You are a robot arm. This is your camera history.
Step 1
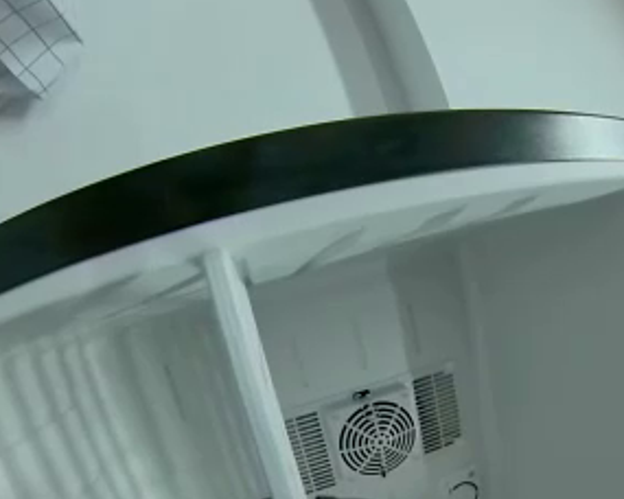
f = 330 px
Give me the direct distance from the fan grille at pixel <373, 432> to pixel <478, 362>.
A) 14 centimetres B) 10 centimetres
A

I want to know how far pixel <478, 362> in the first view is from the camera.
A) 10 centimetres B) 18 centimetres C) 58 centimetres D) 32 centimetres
D

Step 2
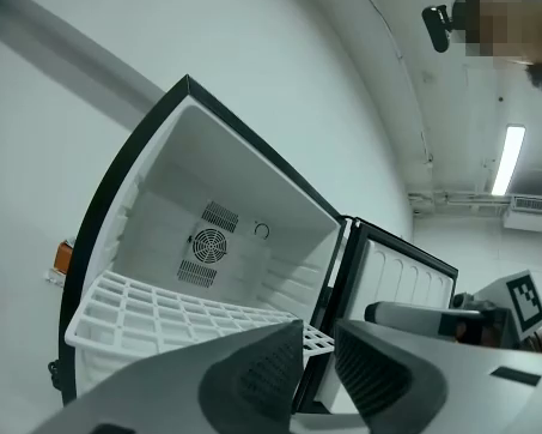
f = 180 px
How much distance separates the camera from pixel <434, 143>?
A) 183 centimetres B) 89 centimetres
A

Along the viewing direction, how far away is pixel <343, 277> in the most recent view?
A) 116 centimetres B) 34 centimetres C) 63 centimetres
B

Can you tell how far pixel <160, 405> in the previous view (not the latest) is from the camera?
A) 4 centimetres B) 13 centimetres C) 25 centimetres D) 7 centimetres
C

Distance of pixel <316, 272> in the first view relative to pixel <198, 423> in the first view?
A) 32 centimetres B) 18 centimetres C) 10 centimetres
B

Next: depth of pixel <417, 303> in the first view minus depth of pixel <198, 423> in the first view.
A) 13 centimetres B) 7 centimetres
B

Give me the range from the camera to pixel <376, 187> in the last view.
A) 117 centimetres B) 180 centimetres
B

